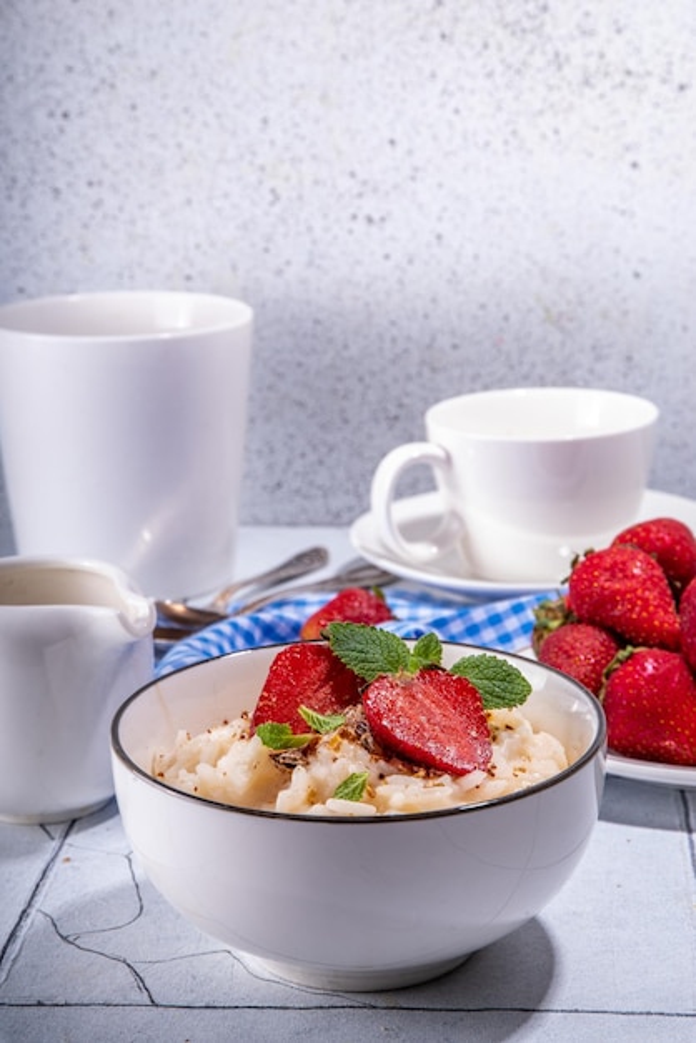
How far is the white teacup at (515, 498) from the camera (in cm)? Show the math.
Edges: (370, 485), (646, 485)
Physical size ≈ 11.7 cm
Size in pixels = 646 - 370 = 276 px
Focal length ≈ 2150 px
Depth = focal length · physical size / size in pixels = 2150 · 11.7 / 276 = 91.1 cm
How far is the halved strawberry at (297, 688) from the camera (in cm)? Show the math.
Edges: (258, 698), (360, 698)
Physical size ≈ 3.1 cm
Size in pixels = 360 - 258 = 102 px
Depth = focal length · physical size / size in pixels = 2150 · 3.1 / 102 = 65.3 cm
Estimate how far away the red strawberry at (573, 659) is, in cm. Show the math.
Edges: (541, 643), (603, 681)
Physical size ≈ 2.6 cm
Size in pixels = √((603 - 541)² + (681 - 643)²) = 73 px
Depth = focal length · physical size / size in pixels = 2150 · 2.6 / 73 = 76.6 cm
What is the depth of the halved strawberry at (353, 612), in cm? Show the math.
Edges: (300, 631), (390, 609)
Physical size ≈ 3.7 cm
Size in pixels = √((390 - 300)² + (631 - 609)²) = 93 px
Depth = focal length · physical size / size in pixels = 2150 · 3.7 / 93 = 85.5 cm
